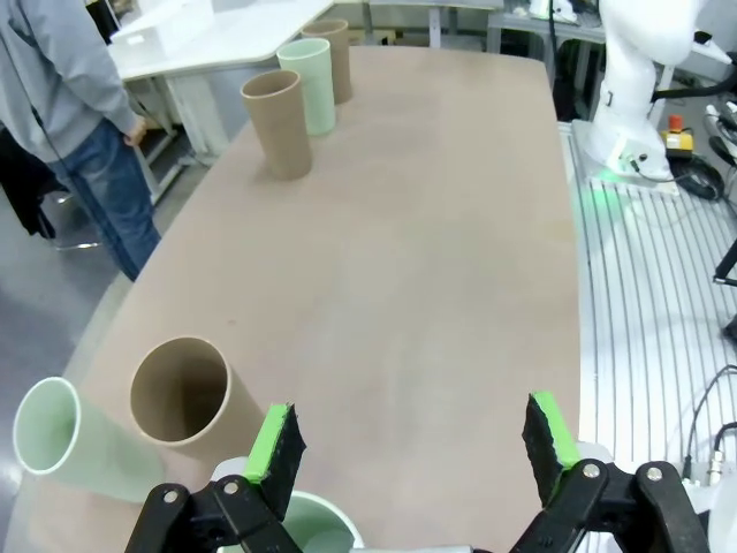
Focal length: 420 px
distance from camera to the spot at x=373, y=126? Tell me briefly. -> Roughly 722 mm.
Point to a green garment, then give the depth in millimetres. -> There isn't a green garment in this view.
